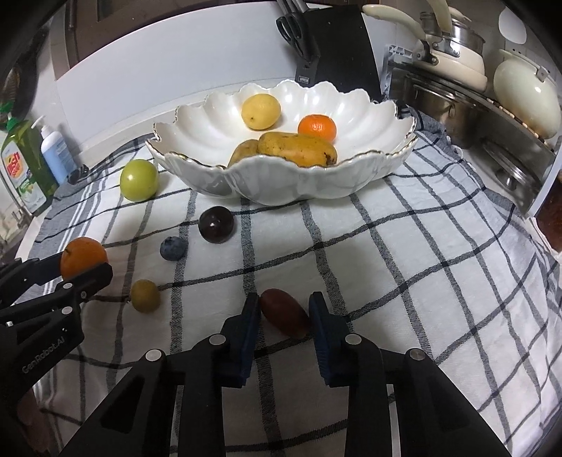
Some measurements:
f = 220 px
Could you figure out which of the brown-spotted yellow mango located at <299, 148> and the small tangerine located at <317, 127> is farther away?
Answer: Between the brown-spotted yellow mango located at <299, 148> and the small tangerine located at <317, 127>, the more distant from the lens is the small tangerine.
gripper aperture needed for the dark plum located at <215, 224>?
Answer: The dark plum located at <215, 224> is approximately 3 centimetres in width.
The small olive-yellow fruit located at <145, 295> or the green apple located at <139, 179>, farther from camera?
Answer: Of the small olive-yellow fruit located at <145, 295> and the green apple located at <139, 179>, the more remote from the camera is the green apple.
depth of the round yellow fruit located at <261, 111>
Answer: The depth at the round yellow fruit located at <261, 111> is 25 centimetres.
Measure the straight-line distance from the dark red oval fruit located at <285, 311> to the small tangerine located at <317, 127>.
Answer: Between the dark red oval fruit located at <285, 311> and the small tangerine located at <317, 127>, the distance is 20 centimetres.
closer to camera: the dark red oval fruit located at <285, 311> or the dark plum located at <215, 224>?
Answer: Of the dark red oval fruit located at <285, 311> and the dark plum located at <215, 224>, the camera is closer to the dark red oval fruit.
